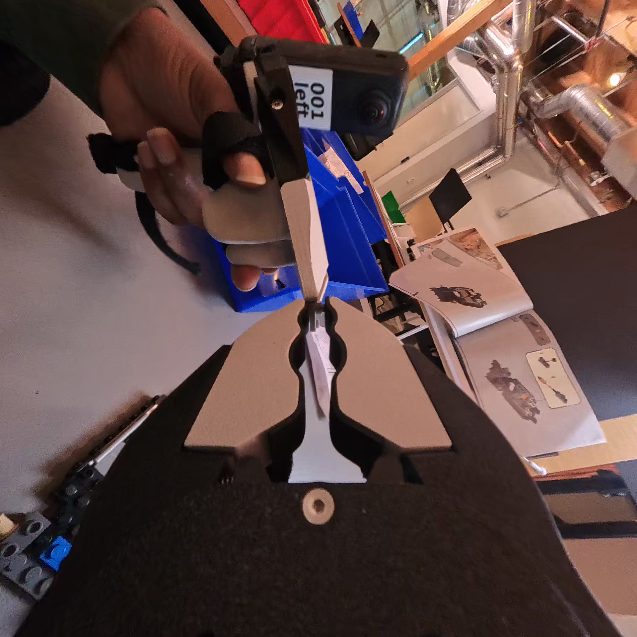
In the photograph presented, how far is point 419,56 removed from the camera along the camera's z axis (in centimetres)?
342.1

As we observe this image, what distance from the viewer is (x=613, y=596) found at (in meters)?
2.922

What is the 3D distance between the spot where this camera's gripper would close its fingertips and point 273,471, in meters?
0.175

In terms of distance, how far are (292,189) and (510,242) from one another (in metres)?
0.478

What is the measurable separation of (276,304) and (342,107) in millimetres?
170

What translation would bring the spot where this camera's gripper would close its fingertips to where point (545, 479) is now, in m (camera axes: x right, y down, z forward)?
(0.427, 0.310, 0.358)

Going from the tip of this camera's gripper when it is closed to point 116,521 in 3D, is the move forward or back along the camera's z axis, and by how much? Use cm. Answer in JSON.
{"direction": "back", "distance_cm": 9.3}

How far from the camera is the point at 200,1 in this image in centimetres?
42.8

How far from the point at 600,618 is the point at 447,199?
2.236 metres

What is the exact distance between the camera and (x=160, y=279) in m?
0.217

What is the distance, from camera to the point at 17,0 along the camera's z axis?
12.8 cm

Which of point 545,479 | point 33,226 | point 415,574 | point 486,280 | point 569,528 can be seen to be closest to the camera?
point 415,574

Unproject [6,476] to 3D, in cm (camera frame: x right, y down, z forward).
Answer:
(-13.7, 6.9, 11.7)

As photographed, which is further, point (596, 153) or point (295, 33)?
point (596, 153)

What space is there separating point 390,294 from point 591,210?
10.570ft

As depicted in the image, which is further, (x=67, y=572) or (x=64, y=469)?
(x=64, y=469)

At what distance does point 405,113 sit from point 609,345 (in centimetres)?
589.6

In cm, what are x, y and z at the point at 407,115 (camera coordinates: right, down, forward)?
(156.5, -358.3, 471.3)

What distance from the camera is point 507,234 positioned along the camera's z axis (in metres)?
4.068

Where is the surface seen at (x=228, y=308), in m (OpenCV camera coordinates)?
(-0.092, -0.011, 0.271)

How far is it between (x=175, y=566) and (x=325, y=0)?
6.366 m

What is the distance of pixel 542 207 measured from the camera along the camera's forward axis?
3.903 m

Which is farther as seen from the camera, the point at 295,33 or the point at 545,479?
the point at 295,33

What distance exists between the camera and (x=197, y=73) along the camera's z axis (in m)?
0.141

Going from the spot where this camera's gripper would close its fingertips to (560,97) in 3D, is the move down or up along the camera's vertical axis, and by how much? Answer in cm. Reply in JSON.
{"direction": "up", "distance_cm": 245.2}

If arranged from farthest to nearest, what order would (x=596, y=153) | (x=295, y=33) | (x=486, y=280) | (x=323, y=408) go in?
(x=596, y=153)
(x=295, y=33)
(x=486, y=280)
(x=323, y=408)

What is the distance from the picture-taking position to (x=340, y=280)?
1.657ft
